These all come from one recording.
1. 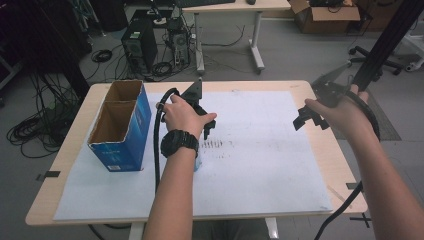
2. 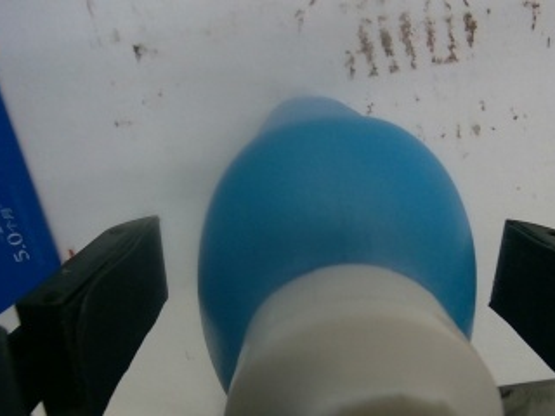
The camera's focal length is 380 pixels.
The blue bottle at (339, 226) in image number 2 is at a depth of 7 centimetres.
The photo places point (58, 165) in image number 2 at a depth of 23 centimetres.
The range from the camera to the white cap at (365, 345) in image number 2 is 5 centimetres.
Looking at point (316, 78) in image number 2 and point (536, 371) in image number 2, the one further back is point (536, 371) in image number 2.
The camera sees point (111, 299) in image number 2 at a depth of 7 centimetres.
